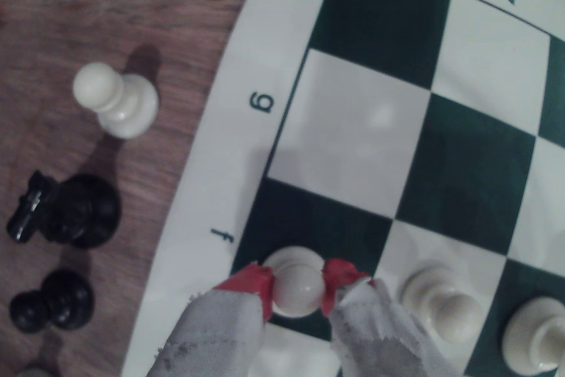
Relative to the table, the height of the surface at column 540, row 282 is 0.000 meters.
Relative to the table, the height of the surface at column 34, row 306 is 0.027 meters.
